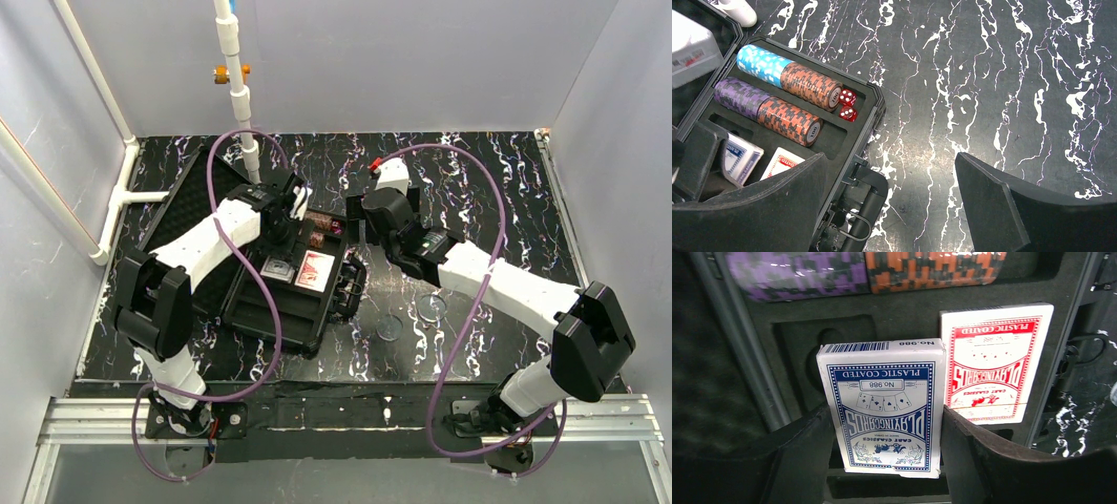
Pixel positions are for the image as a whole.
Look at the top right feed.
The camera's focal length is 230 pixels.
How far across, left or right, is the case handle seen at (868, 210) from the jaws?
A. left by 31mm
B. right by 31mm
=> A.
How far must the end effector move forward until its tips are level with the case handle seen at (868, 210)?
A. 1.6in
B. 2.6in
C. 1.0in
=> C.
